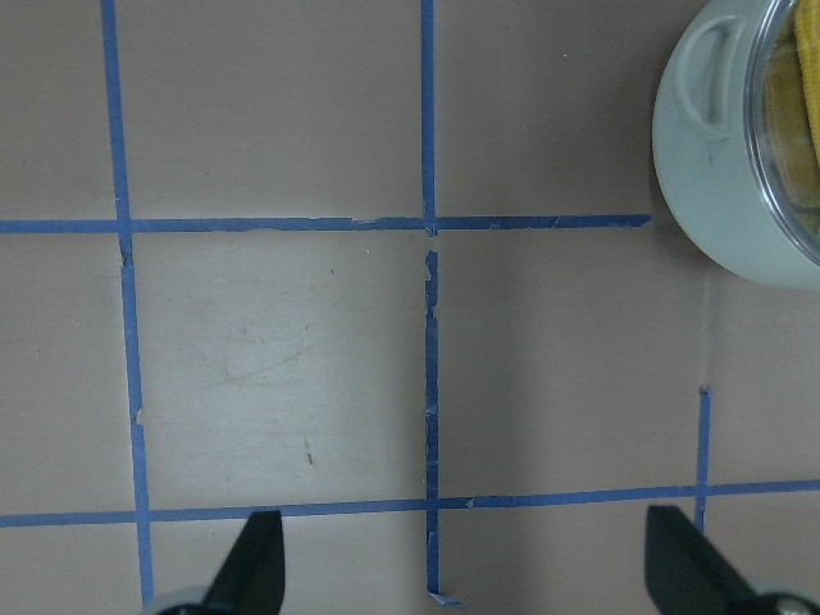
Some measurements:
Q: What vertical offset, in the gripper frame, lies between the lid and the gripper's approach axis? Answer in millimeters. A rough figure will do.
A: up by 198 millimeters
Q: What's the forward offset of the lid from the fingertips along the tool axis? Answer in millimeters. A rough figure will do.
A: 291 millimeters
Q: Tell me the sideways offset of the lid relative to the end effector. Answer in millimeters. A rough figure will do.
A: right by 259 millimeters
